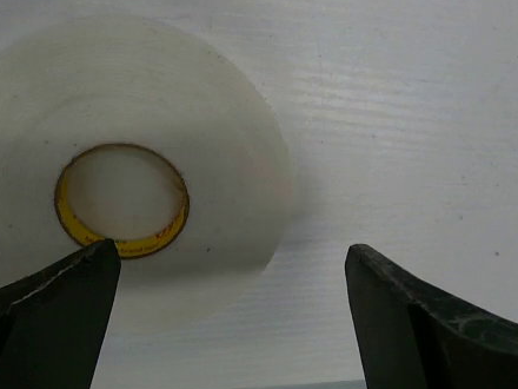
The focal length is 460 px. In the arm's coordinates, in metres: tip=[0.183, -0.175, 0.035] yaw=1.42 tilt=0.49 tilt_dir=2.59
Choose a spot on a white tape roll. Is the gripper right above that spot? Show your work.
White tape roll: at (84, 84)
Going straight down, the gripper lands at: (224, 235)
Error right in the image ≈ -0.040 m
Error up in the image ≈ 0.054 m
Image right, in the arm's axes = (cos(yaw), sin(yaw)) = (cos(1.42), sin(1.42)) = (0.150, 0.989)
Image up, in the arm's axes = (-sin(yaw), cos(yaw)) = (-0.989, 0.150)
Move = error right × image right + error up × image up = -0.040 × (0.150, 0.989) + 0.054 × (-0.989, 0.150) = (-0.059, -0.031) m
New position = tip + move = (0.183, -0.175) + (-0.059, -0.031) = (0.124, -0.206) m
Distance to move = √((-0.059)² + (-0.031)²) = 0.067 m
Lined up (within 0.02 m)? 0.067 ≥ 0.02, so no
